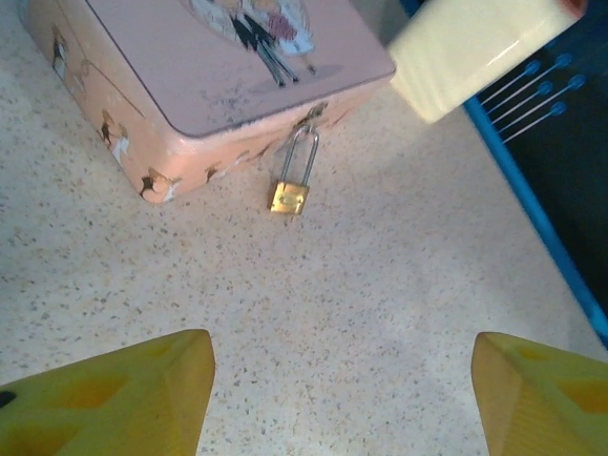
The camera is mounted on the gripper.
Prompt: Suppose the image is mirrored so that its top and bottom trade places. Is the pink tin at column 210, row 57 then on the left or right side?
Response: left

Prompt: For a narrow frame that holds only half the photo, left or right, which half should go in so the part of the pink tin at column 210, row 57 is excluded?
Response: right

